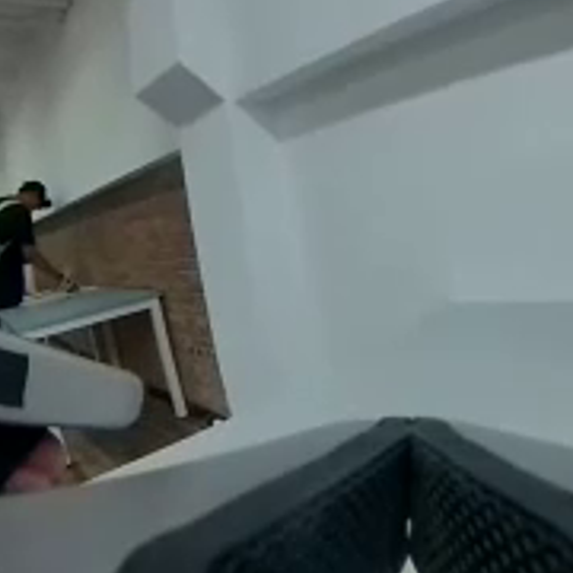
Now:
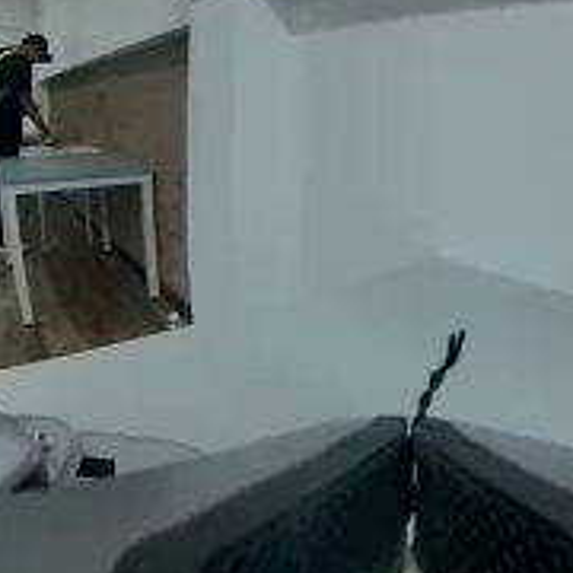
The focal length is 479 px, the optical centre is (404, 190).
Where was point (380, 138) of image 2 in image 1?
[382, 214]
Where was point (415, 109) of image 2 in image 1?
[408, 182]
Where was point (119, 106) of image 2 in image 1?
[110, 240]
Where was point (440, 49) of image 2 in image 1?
[418, 127]
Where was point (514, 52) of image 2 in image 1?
[481, 116]
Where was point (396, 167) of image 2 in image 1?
[402, 235]
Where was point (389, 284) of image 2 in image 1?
[426, 332]
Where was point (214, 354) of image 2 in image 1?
[307, 413]
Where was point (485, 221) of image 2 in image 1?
[491, 261]
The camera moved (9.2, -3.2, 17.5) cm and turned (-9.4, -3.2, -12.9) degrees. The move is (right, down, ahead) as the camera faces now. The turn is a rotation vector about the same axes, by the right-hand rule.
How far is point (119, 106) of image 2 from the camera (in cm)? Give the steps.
In image 1: (110, 240)
Lens distortion: too large to triangulate
Estimated depth ≈ 308.3 cm
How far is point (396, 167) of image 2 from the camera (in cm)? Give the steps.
In image 1: (402, 235)
Lens distortion: small
Corrected for the turn = (402, 235) rotated by (9.4, 3.2, 12.9) degrees = (427, 158)
Parallax in x = 427 - 396 = 31 px
Pixels from centre = 427 - 404 = 23 px
Depth = (focal length * move right - pixels from centre * move ahead) / parallax = (479 * 9.2 - 23 * 17.5) / 31 = (4406.8 - 402.5) / 31 = 4004.3 / 31 = 129.2 cm
